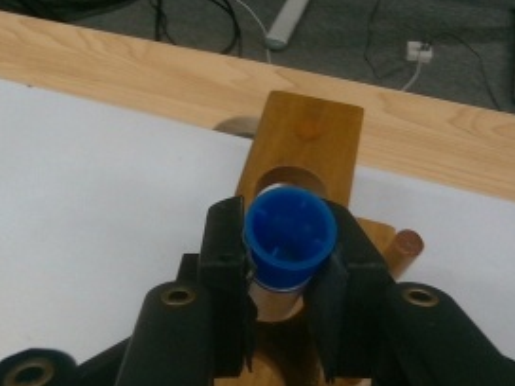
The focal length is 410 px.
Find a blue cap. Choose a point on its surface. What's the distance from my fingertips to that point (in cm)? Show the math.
Where the fingertips would meet: at (266, 235), depth ≈ 11.2 cm
Blue cap: at (292, 229), depth ≈ 9.5 cm
Forward = object depth − fingertip depth = 9.5 − 11.2 = -1.7 cm
Right of the fingertips ≈ 0.5 cm
Down from the fingertips ≈ -0.2 cm
Total distance = √(forward² + right² + down²) = √((-1.7)² + 0.5² + (-0.2)²) = 1.8 cm
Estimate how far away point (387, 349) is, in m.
0.071
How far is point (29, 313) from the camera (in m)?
0.195
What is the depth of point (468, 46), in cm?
129.2
